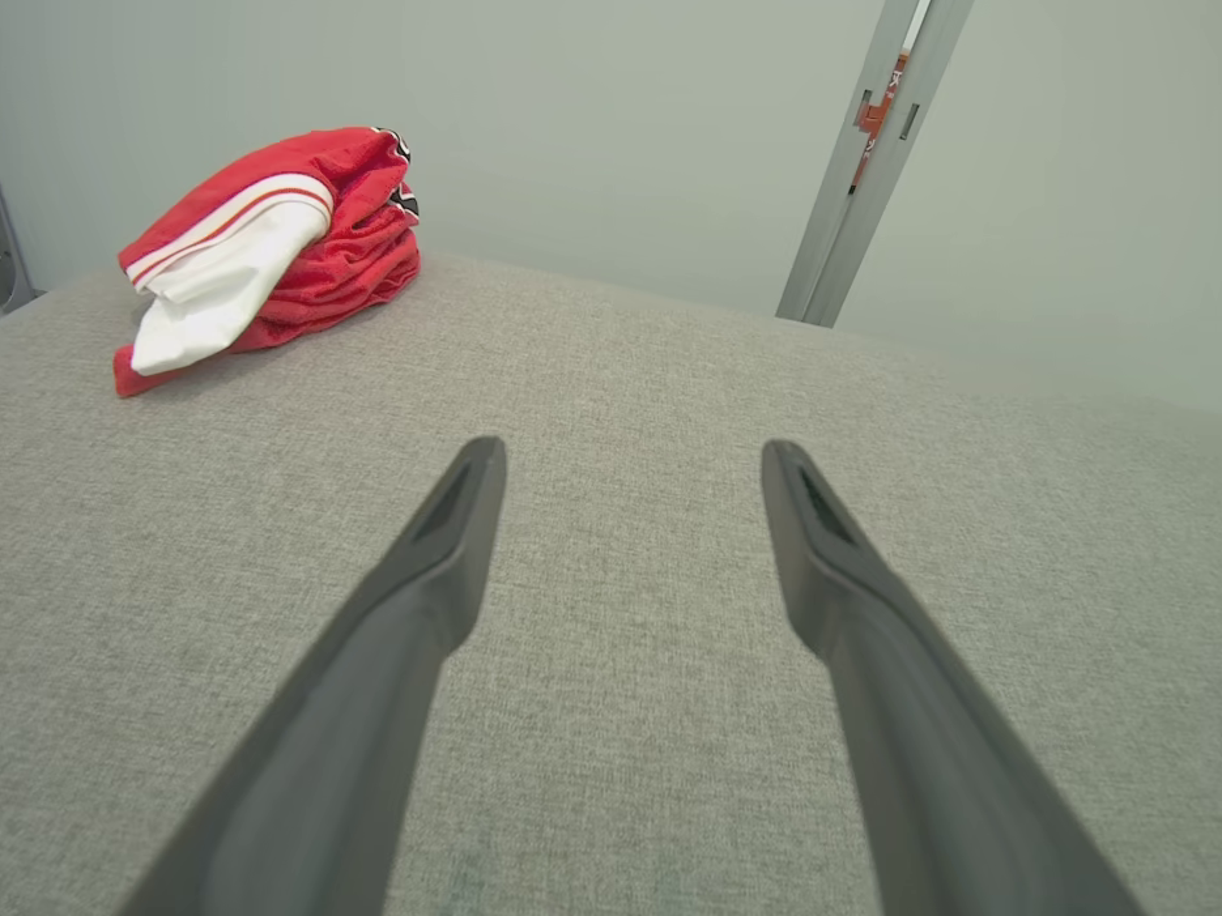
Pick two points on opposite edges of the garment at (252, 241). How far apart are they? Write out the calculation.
Physical size ≈ 9.4 cm
Endpoints: (227, 167), (287, 341)
Apparent size = √((287 − 227)² + (341 − 167)²) = 184 px
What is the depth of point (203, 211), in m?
0.304
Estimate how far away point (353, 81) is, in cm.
66.4
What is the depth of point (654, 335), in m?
0.387
